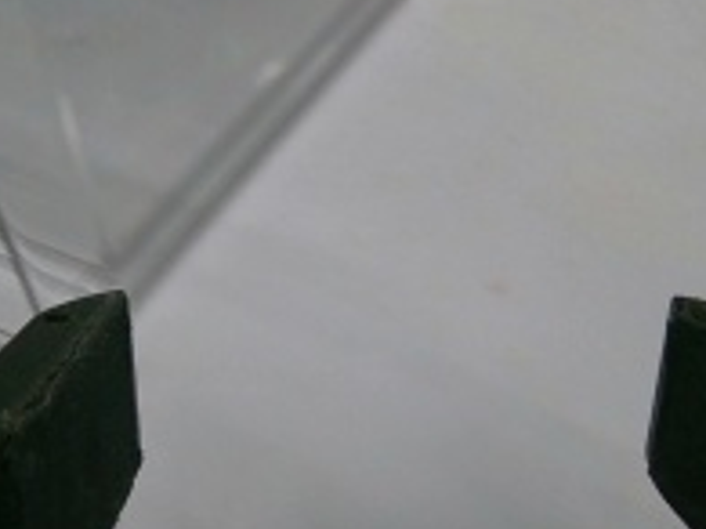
From the lens, point 418,251 is about 197 mm away.
From the lens, point 168,204 is about 188 mm away.
From the lens, the box at 30,85 is about 126 mm away.
From the lens, point 371,179 is about 214 mm away.
From the lens, point 581,335 is about 180 mm away.
From the lens, point 273,52 is about 218 mm away.
Point 392,110 appears at a camera distance of 236 mm.
